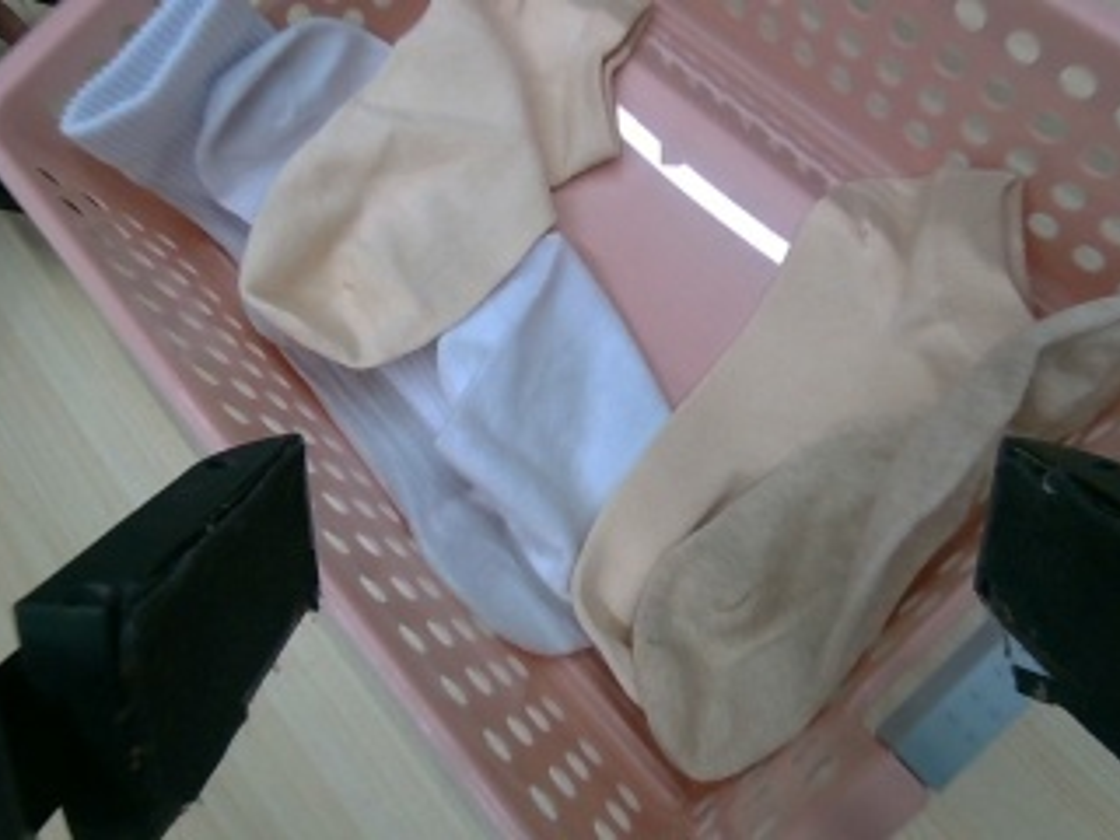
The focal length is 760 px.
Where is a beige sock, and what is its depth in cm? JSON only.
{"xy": [407, 211], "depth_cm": 25.0}
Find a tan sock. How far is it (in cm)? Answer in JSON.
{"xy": [768, 600], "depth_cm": 21.0}
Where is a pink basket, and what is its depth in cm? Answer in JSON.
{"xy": [799, 96], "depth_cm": 25.3}
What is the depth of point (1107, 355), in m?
0.168
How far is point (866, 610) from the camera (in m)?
0.183
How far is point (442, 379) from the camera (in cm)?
23.1
